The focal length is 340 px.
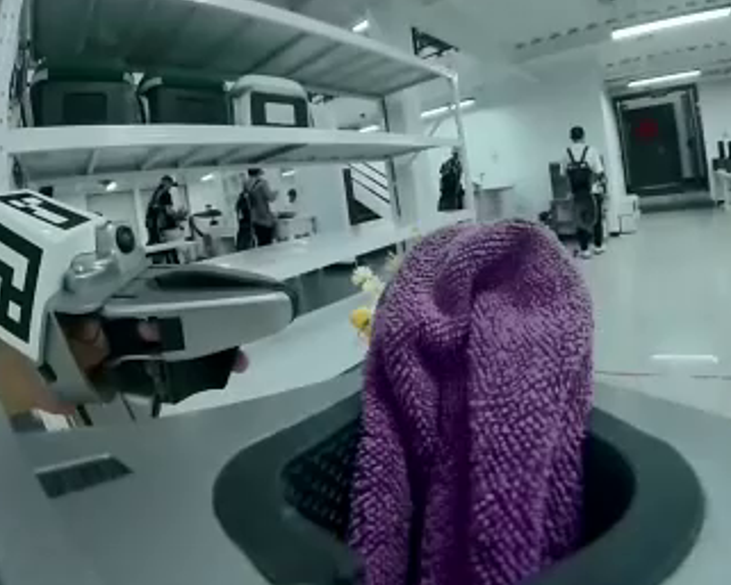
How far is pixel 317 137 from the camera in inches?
44.98

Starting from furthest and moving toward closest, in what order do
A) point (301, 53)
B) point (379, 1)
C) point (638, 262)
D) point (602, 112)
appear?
point (602, 112)
point (638, 262)
point (379, 1)
point (301, 53)

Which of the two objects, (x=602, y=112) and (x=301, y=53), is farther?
(x=602, y=112)

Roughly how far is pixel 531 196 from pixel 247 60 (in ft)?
16.111

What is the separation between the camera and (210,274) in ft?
0.744

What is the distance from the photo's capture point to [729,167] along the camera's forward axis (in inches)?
126.80

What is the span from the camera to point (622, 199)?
14.158ft

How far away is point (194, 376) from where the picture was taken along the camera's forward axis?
0.781ft

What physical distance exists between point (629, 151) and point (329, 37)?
6.488 m

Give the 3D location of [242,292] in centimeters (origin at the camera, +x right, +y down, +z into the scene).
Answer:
(-7.2, 0.2, 21.0)

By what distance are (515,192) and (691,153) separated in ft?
11.772

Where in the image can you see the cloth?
(470, 435)

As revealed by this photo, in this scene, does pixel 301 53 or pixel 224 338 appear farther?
pixel 301 53

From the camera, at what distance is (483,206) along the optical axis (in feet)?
17.186

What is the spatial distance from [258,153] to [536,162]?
4.881m

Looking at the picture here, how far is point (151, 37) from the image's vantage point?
0.958 metres

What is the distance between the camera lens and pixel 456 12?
250.5cm

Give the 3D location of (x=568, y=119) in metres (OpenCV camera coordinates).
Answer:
(3.056, -2.577, 4.171)
